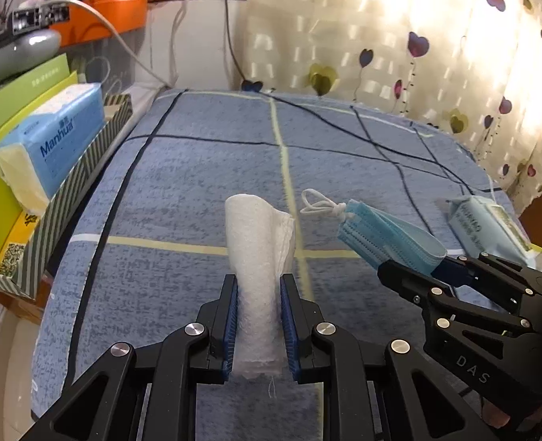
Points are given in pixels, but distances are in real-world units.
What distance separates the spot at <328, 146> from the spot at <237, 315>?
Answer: 28.1cm
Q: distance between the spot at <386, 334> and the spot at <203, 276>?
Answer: 14.6cm
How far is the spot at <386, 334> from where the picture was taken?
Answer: 16.1cm
